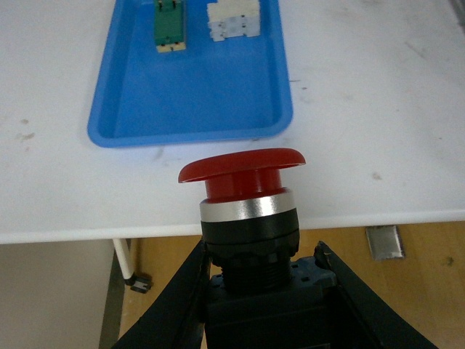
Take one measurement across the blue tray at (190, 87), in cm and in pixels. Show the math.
True span ~ 26.2 cm
Edges: (99, 73), (287, 73)
Apparent span = 287 - 99 = 188 px
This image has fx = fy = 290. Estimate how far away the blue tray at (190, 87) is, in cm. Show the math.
Depth = focal length * true span / apparent span = 290 * 26.2 / 188 = 40.4 cm
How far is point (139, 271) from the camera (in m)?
1.055
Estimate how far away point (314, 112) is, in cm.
38.8
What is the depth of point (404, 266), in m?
1.026
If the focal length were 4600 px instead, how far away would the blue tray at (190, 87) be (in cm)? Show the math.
Depth = focal length * true span / apparent span = 4600 * 26.2 / 188 = 641.1 cm
